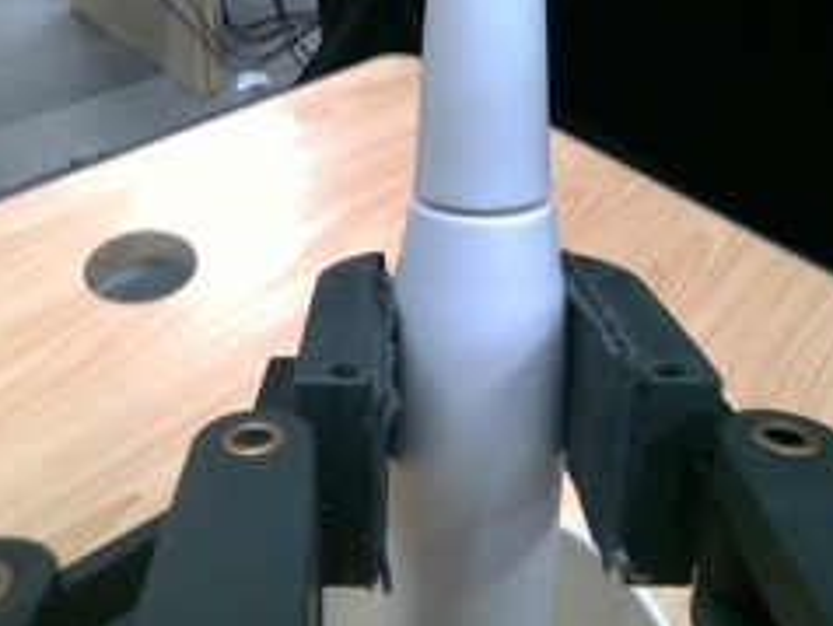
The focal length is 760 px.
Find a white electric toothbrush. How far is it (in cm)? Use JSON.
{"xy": [477, 463], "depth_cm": 9.5}
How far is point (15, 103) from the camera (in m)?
1.501
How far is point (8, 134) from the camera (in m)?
1.417
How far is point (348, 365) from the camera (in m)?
0.077
